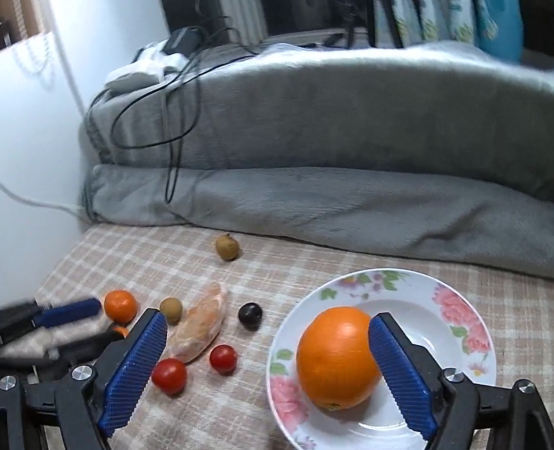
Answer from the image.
**Question:** How big is the depth gap between the spot at (477, 219) and the big orange @ (337, 358)?
**Answer:** 87 mm more distance.

**Question:** How big is the depth gap between the spot at (403, 82) and the spot at (428, 388)?
**Answer:** 173 mm more distance.

**Question:** How big is the depth gap between the plate @ (471, 363) and the spot at (137, 367)?
**Answer:** 88 mm more distance.

**Question:** How big is the depth gap between the spot at (368, 157) and the spot at (441, 394)?
**Answer:** 243 mm more distance.

